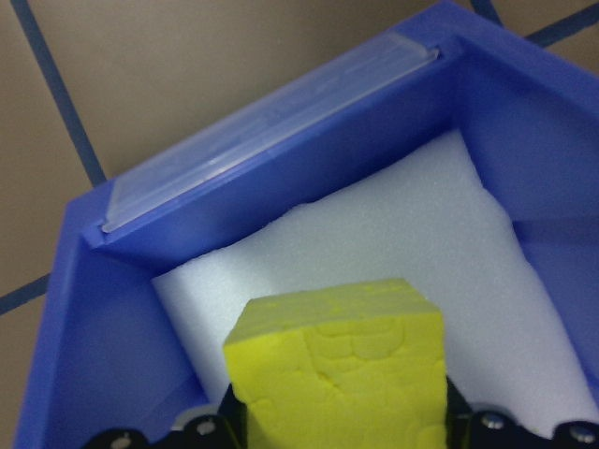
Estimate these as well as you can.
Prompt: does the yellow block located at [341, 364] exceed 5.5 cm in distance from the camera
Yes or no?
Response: Yes.

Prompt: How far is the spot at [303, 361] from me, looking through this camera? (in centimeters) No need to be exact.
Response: 13 cm.

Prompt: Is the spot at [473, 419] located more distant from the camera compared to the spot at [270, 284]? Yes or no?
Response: No.

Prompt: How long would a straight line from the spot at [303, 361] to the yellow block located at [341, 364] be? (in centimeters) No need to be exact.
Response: 1 cm.

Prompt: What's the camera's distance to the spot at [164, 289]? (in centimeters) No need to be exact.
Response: 24 cm.

